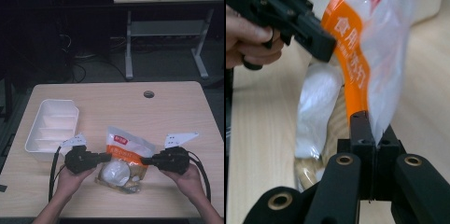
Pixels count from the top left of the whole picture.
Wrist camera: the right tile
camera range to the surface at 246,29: 0.201 m
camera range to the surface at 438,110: 0.215 m
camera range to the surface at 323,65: 0.175 m
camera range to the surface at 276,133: 0.256 m
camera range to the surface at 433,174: 0.061 m
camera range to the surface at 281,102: 0.298 m
